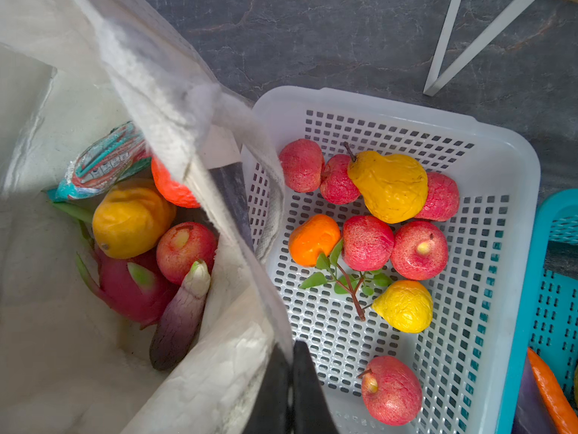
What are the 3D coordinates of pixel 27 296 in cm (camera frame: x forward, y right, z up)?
(23.5, -24.2, -6.8)

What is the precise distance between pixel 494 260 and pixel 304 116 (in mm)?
222

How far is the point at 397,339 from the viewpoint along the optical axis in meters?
0.321

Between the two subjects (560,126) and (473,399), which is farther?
(560,126)

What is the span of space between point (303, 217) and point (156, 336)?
0.207 m

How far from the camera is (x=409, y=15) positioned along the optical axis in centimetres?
33.7

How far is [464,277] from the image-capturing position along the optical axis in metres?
0.262

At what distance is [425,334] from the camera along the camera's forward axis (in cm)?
29.6

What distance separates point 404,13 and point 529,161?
0.250m

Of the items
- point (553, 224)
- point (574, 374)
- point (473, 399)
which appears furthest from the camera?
point (574, 374)

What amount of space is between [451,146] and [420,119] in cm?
4.7

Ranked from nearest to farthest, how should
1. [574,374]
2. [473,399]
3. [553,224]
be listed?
1. [473,399]
2. [553,224]
3. [574,374]

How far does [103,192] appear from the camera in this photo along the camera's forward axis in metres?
0.256

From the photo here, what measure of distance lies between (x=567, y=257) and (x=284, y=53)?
412 millimetres

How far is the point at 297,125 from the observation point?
0.268 m

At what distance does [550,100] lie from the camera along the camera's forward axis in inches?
12.59

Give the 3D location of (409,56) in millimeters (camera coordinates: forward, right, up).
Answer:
(335, 162, 202)

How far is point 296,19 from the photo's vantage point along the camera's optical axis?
350 millimetres

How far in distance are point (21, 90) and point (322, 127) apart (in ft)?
0.836

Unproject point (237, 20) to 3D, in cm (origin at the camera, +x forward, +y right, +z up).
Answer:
(35.7, -7.3, 26.4)

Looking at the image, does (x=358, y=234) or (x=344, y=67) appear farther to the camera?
(x=344, y=67)

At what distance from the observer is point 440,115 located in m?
0.227

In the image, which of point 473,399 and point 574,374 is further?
point 574,374
